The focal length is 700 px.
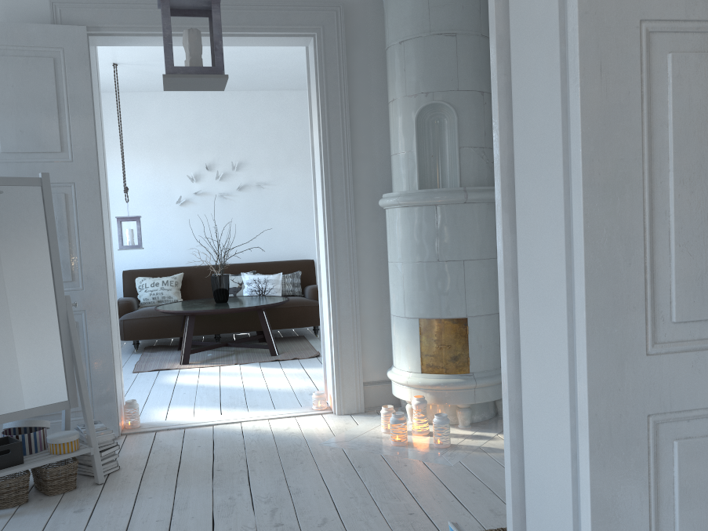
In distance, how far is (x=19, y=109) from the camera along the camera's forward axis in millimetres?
3800

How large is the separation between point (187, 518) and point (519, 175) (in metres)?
2.08

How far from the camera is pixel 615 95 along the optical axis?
1.25 meters

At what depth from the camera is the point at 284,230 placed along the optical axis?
8221 mm

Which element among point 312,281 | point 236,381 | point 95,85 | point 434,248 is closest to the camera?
point 434,248

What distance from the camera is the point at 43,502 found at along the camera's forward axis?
3.09 metres

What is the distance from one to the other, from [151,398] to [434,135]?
2.79 m

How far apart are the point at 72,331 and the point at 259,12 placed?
6.94ft

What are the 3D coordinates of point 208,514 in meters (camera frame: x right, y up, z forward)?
(-0.60, -1.03, 2.85)

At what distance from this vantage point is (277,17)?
414 cm

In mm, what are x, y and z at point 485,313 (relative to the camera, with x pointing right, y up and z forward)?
(735, -267, 3869)

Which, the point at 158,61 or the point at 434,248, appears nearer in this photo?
the point at 434,248

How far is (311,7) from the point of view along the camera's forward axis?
4.18m

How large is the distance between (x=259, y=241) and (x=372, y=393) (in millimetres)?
4125

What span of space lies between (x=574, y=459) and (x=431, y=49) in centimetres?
292

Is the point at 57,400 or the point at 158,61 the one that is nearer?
the point at 57,400

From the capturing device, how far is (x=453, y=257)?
3815 millimetres

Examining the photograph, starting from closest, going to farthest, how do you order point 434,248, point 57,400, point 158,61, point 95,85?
point 57,400 < point 434,248 < point 95,85 < point 158,61

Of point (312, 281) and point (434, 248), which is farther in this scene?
point (312, 281)

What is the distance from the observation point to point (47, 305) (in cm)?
331

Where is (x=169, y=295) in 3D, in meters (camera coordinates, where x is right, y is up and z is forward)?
(-1.99, -0.32, 7.51)

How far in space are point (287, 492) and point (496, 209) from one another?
1.93m

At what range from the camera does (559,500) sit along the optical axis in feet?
4.63
